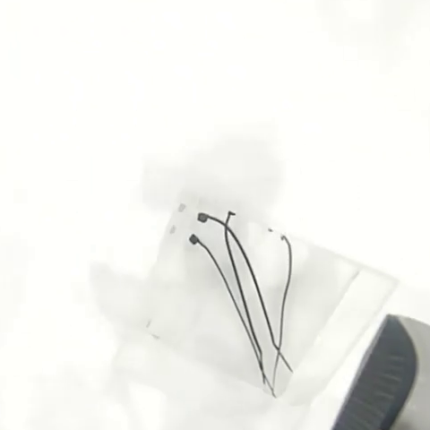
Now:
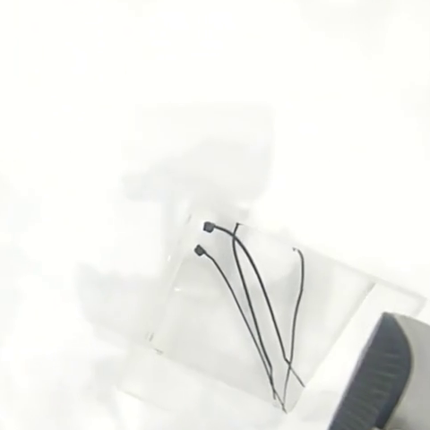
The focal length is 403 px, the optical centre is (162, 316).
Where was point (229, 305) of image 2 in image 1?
[221, 292]
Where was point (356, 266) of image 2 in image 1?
[342, 255]
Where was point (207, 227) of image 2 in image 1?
[201, 217]
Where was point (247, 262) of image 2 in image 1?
[238, 251]
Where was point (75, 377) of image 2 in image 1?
[76, 361]
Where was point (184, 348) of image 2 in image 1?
[179, 333]
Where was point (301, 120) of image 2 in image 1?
[288, 116]
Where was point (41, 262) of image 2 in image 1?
[46, 251]
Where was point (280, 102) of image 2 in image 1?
[269, 100]
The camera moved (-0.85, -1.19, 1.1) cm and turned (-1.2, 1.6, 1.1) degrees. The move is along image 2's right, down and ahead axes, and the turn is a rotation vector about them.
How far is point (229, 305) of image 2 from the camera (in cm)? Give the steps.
Same point in image 1: (221, 292)
Lens distortion: small
With the camera's turn undone = (221, 292) rotated by (1.2, -1.6, -1.1) degrees = (209, 283)
Parallax in y = 283 - 305 = -22 px
Pixels from centre = 283 - 316 = -33 px
Depth = (focal length * move down - pixels from centre * move ahead) / parallax = (403 * (-1.19) - (-33) * 1.1) / (-22) = (-479.57 - (-36.3)) / (-22) = -443.27 / (-22) = 20.1 cm
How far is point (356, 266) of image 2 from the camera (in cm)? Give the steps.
Same point in image 1: (342, 255)
Lens distortion: small
With the camera's turn undone = (342, 255) rotated by (1.2, -1.6, -1.1) degrees = (328, 244)
Parallax in x = 328 - 356 = -28 px
Pixels from centre = 328 - 162 = 166 px
Depth = (focal length * move right - pixels from centre * move ahead) / parallax = (403 * (-0.85) - 166 * 1.1) / (-28) = (-342.55 - 182.6) / (-28) = -525.15 / (-28) = 18.8 cm
